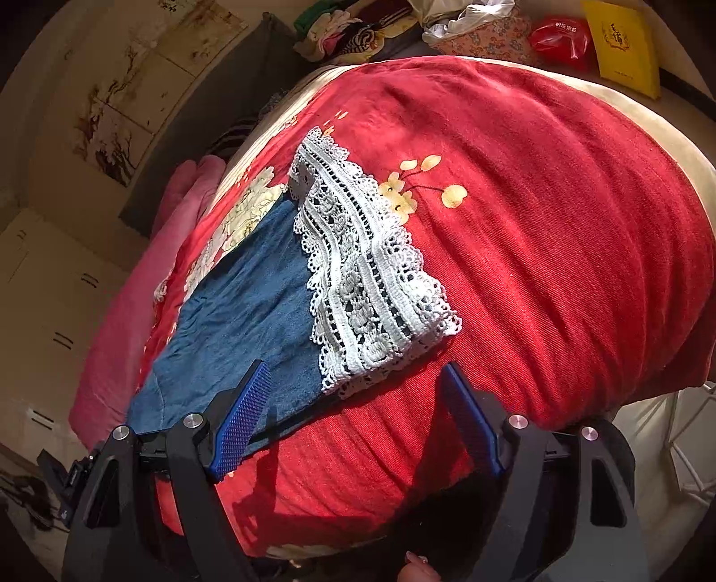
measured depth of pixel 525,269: 10.6 cm
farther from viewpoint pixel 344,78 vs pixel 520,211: pixel 344,78
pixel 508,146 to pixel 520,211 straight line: 4.8 cm
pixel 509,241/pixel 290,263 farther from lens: pixel 290,263
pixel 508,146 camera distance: 12.5 cm
